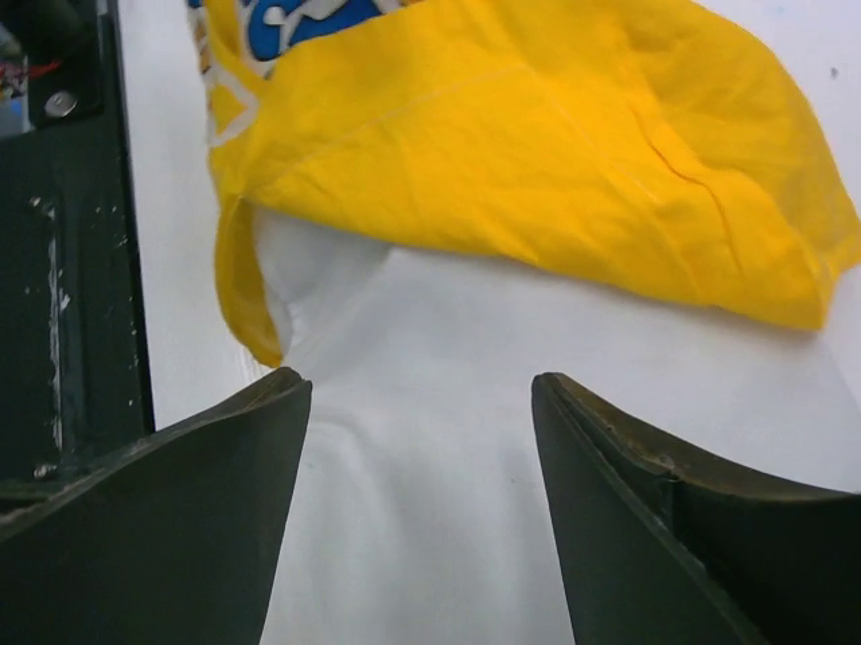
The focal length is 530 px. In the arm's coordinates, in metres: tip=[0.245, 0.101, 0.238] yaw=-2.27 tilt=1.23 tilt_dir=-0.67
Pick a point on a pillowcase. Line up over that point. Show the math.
Pillowcase: at (538, 148)
Spot straight below the gripper: (442, 464)
Offset right in the image: about 0.044 m
Offset up in the image: about 0.103 m
Image right, in the arm's axes = (cos(yaw), sin(yaw)) = (cos(-2.27), sin(-2.27)) = (-0.644, -0.765)
Image up, in the arm's axes = (-sin(yaw), cos(yaw)) = (0.765, -0.644)
Move = offset right * image right + offset up * image up = 0.044 * (-0.644, -0.765) + 0.103 * (0.765, -0.644) = (0.050, -0.100) m
Goal = tip + move = (0.245, 0.101) + (0.050, -0.100) = (0.295, 0.001) m
Length of the move = sqrt(0.050^2 + (-0.100)^2) = 0.112 m
Lined up already (within 0.02 m)? 0.112 >= 0.02, so no
